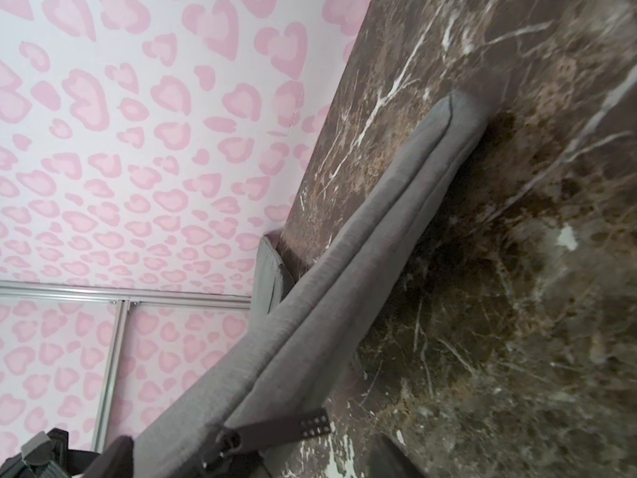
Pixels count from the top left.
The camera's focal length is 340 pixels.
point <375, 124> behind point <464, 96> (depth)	146 millimetres
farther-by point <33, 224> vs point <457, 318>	417 millimetres
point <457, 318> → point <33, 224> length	859 millimetres
